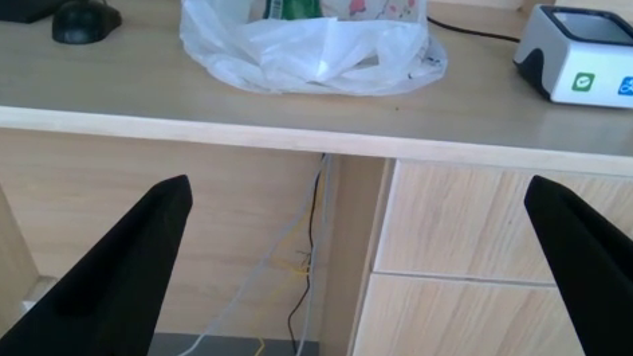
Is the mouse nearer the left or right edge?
Left

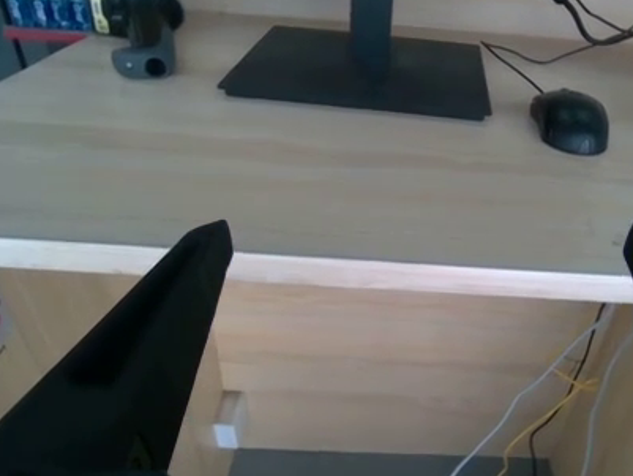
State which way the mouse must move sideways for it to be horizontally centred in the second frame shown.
Left

